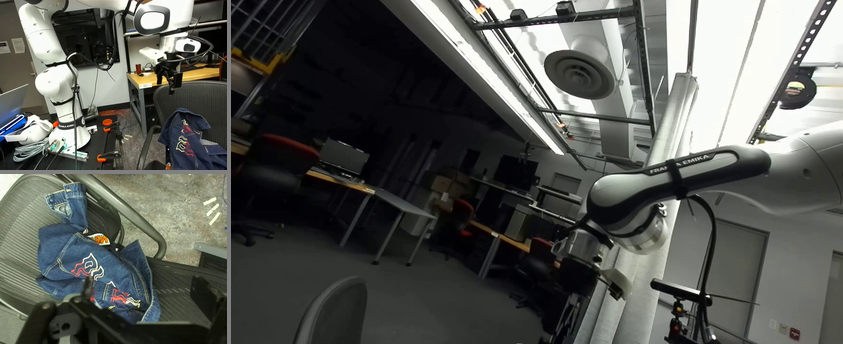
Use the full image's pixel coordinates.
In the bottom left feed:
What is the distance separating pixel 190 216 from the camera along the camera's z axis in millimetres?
1280

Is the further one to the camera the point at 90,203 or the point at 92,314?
the point at 90,203

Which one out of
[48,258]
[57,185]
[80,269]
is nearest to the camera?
[80,269]

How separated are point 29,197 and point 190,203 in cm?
104.7

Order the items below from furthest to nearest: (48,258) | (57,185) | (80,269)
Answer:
1. (57,185)
2. (48,258)
3. (80,269)

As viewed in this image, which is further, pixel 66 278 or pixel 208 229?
pixel 208 229

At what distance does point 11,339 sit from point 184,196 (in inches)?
62.50

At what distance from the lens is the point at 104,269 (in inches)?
18.70

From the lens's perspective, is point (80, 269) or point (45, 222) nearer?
point (80, 269)

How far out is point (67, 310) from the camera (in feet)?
0.364

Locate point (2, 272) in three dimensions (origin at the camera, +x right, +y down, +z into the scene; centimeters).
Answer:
(-44.2, 5.4, 70.1)

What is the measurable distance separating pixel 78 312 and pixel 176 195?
1.268 meters

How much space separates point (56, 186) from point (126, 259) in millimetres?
356

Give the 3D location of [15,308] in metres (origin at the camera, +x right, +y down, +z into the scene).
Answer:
(-0.386, 0.195, 0.693)

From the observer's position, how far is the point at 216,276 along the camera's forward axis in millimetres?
405

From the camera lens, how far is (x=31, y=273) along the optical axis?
0.730 meters

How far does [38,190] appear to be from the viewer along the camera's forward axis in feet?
2.064

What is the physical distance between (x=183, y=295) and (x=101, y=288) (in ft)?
0.704

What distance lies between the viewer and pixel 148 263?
0.525 meters

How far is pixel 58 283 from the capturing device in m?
0.570

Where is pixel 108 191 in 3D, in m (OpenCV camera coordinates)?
(-0.015, -0.174, 0.461)

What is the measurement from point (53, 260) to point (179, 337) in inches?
20.18

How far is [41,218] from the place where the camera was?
0.663 metres
